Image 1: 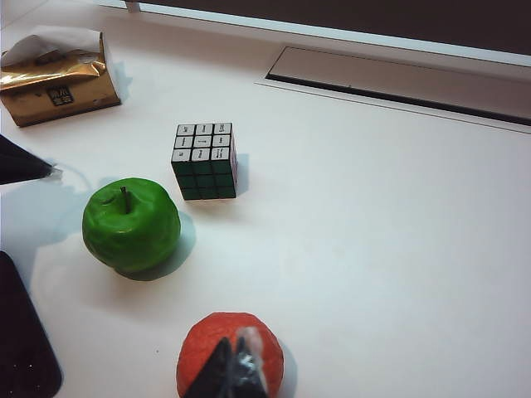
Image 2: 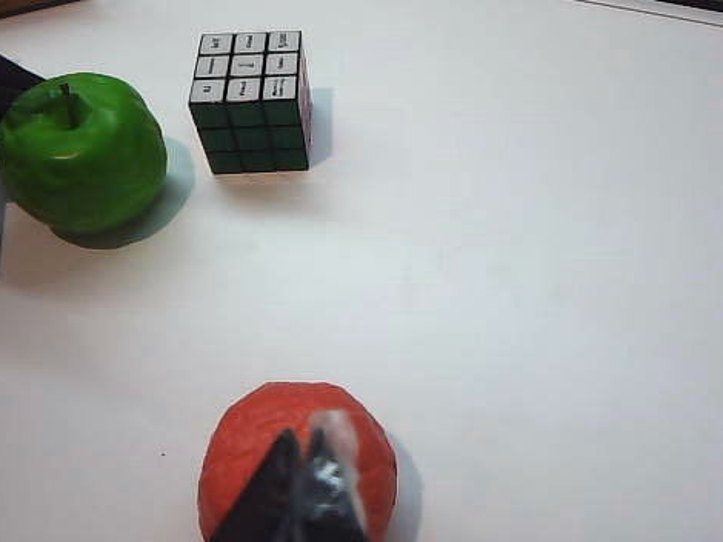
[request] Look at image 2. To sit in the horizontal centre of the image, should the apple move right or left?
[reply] right
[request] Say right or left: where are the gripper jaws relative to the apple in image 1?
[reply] right
